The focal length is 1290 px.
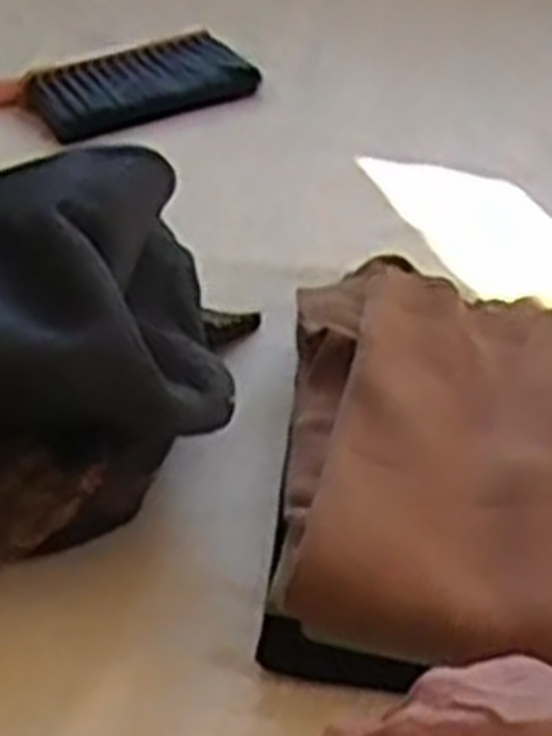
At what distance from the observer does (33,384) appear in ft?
2.102

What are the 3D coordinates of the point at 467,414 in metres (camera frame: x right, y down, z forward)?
(0.106, 0.026, 0.715)

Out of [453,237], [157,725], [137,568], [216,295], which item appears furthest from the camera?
[453,237]

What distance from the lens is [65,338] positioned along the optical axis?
63.5 cm

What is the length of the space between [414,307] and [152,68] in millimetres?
415

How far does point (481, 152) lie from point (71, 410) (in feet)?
1.713

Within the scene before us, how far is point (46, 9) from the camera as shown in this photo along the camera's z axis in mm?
1185

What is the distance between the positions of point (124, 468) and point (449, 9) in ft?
2.460

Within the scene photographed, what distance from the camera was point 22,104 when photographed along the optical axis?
1052mm

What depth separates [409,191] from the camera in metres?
1.007

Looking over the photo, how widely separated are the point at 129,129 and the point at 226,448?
1.293 feet

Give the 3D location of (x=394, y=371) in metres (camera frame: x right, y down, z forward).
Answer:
(0.066, 0.002, 0.718)

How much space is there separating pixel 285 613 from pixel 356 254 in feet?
1.206

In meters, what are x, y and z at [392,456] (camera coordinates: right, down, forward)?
(0.061, 0.047, 0.673)

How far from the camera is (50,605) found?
666 millimetres

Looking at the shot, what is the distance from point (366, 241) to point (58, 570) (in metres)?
0.387

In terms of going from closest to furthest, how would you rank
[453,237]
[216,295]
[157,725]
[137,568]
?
[157,725], [137,568], [216,295], [453,237]

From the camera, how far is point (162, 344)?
676mm

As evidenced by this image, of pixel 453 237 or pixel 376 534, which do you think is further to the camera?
pixel 453 237

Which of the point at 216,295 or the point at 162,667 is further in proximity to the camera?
the point at 216,295

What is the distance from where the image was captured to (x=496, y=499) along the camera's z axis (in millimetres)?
665

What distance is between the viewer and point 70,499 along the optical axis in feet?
2.102
